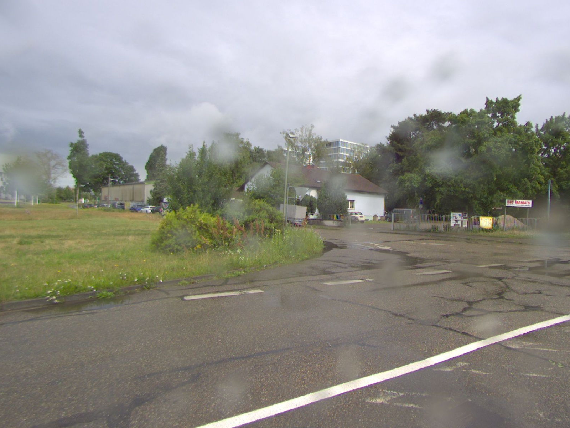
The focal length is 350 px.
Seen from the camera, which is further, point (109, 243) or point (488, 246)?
point (488, 246)

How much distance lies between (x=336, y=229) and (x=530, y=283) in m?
19.1

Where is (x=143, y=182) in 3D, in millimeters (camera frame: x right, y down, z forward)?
(-31085, -6691, 78934)

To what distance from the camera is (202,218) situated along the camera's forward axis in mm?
10647

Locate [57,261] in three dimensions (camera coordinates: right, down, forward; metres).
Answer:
(-5.05, 1.03, 8.07)

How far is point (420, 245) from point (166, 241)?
11.6 m

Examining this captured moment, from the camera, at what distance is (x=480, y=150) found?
75.0ft

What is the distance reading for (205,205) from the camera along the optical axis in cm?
1329

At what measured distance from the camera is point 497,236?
69.8ft

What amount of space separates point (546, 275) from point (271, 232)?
8577 millimetres

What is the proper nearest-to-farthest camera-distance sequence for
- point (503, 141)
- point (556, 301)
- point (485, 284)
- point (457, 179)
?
point (556, 301) → point (485, 284) → point (503, 141) → point (457, 179)

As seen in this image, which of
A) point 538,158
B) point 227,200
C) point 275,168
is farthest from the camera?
point 275,168

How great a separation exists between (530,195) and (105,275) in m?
30.9

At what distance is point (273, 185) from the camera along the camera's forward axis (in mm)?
40971

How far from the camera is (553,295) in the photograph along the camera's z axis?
6.71m

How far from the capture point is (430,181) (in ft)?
82.5

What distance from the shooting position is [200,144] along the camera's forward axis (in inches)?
554

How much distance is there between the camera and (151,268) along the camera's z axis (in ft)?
24.9

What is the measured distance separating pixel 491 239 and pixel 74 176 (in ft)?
99.6

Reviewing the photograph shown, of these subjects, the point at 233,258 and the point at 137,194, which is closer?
the point at 233,258

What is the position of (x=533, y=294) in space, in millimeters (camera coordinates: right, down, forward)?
(4954, 1537, 6728)

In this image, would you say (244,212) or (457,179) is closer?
(244,212)

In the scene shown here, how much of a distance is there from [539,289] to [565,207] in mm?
25586
